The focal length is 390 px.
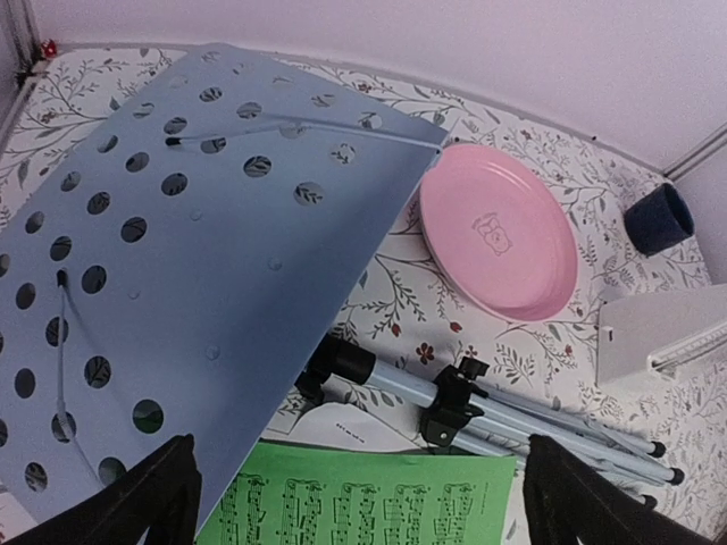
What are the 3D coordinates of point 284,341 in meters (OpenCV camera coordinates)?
(-0.043, 0.042, 0.213)

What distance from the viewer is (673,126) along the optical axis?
546 mm

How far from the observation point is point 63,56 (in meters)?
0.302

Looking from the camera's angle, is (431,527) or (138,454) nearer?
(138,454)

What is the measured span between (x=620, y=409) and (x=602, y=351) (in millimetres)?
77

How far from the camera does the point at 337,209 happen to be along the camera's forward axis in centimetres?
25.1

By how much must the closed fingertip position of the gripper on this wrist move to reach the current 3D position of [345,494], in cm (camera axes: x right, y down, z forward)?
(-1.0, 10.8, 14.7)

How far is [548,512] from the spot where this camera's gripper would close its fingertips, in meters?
0.052

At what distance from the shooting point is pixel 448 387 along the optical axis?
259 millimetres

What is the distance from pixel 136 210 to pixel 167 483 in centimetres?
21.2

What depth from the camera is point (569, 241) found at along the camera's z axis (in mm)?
389

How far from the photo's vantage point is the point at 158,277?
0.218 m

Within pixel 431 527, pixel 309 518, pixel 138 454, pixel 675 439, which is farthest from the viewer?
pixel 675 439

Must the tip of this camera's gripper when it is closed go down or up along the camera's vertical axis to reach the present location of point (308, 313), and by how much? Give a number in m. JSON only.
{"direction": "up", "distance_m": 0.025}

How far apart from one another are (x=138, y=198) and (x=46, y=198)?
0.089 meters

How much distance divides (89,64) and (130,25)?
2.62 inches

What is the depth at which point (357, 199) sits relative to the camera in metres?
0.256

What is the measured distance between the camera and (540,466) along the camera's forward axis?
0.084 meters

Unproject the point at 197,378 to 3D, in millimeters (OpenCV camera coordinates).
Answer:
(-91, 62, 198)

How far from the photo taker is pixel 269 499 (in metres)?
0.224

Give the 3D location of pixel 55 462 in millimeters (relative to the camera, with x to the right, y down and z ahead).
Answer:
(-185, 118, 163)

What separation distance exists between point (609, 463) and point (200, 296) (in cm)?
35.4

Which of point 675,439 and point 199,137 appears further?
point 675,439

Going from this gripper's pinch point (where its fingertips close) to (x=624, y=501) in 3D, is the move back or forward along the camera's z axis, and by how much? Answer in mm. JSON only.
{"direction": "back", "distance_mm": 38}

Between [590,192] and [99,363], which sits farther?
[590,192]

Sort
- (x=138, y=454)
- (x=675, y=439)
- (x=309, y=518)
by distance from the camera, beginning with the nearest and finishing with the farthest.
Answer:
(x=138, y=454) → (x=309, y=518) → (x=675, y=439)

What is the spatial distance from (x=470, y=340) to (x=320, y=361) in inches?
5.67
